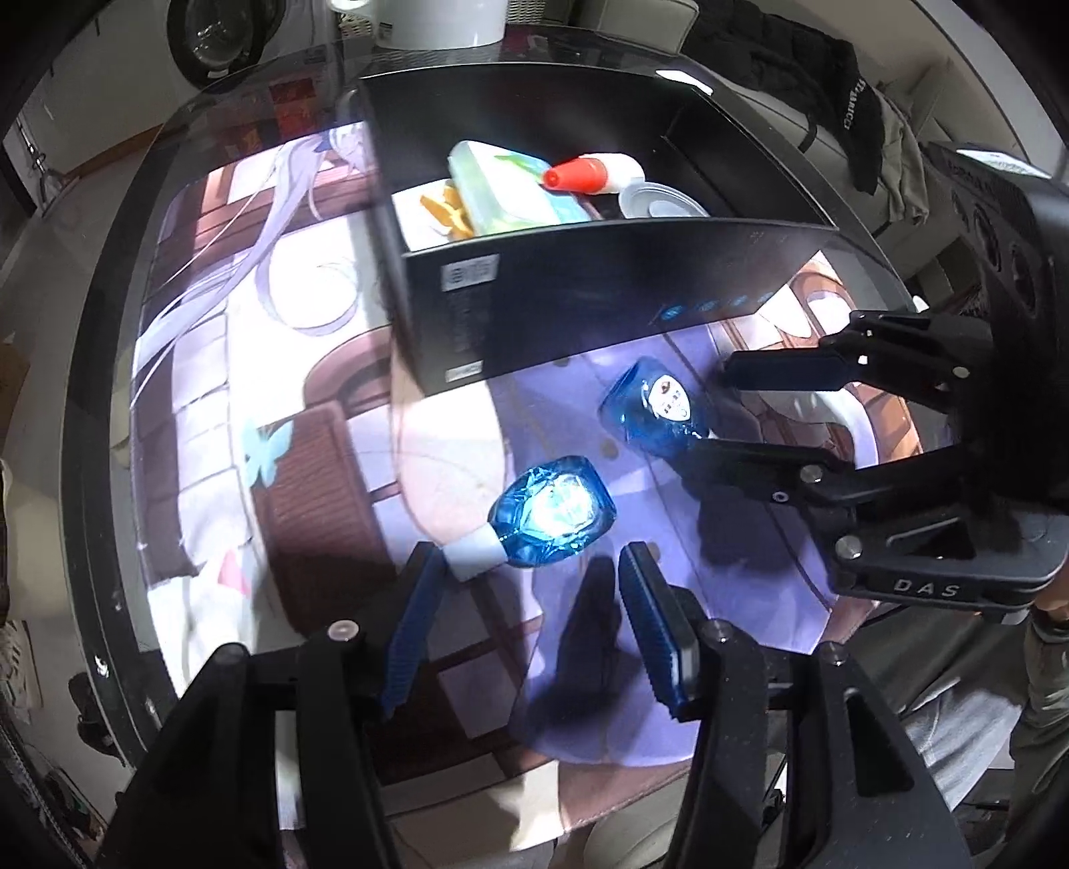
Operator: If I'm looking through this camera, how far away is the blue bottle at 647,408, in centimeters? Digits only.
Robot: 14.0
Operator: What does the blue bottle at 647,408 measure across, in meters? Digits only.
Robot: 0.035
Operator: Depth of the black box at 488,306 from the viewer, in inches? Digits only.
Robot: 4.1
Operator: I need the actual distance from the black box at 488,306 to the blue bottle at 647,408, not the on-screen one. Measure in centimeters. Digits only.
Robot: 6.8
